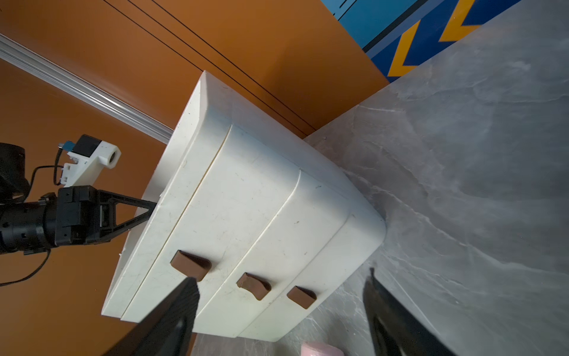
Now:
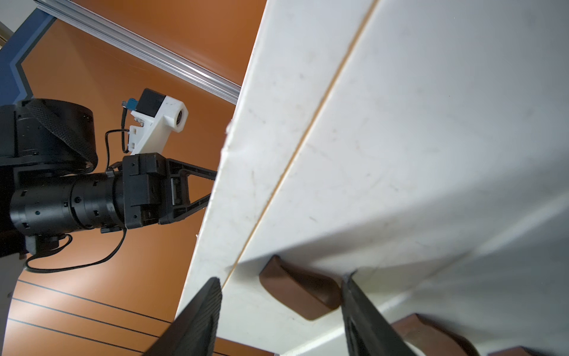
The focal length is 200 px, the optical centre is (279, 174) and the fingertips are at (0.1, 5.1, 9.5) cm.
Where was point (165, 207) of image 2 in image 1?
[93, 229]
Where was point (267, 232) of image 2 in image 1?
[174, 239]
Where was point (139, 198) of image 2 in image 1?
[71, 220]
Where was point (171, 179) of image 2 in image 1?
[100, 206]
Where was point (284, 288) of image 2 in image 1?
[184, 264]
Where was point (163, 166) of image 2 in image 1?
[94, 196]
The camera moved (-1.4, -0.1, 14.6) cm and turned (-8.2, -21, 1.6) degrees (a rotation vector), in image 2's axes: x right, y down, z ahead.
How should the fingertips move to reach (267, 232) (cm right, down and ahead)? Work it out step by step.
Match in image 1: (174, 239)
Lens distortion: small, but non-square pixels can throw off triangulation
Depth ≈ 8.8 cm
Right of the camera ≈ -0.5 cm
Down from the camera ≈ 2.4 cm
From the fingertips = (right, down, depth) - fingertips = (-0.5, 2.4, 8.8) - (0.1, 5.1, 9.5) = (-0.6, -2.7, -0.7) cm
Between the fingers? no
